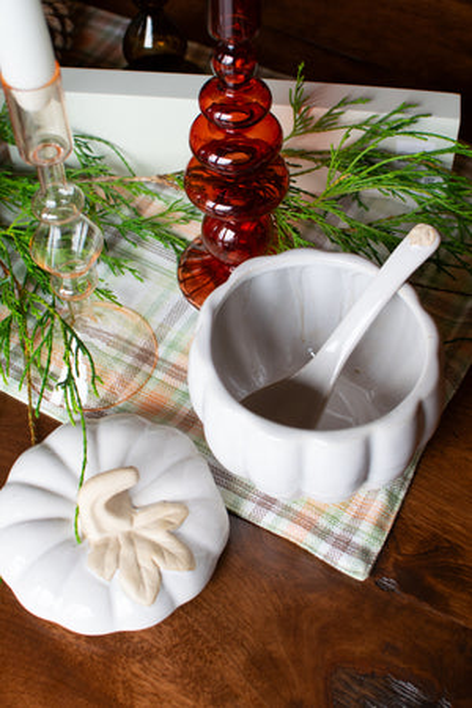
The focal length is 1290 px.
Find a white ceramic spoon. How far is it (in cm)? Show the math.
Location: (342, 342)
Endpoints: (276, 420), (433, 228)
Apparent size = √((433 − 276)² + (420 − 228)²) = 248 px
Real size ≈ 13.0 cm
Distance = focal length × real size ÷ apparent size = 1290 × 13.0 ÷ 248 = 67.6 cm
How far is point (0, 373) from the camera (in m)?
0.75
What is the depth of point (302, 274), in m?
0.69
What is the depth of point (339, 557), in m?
0.68
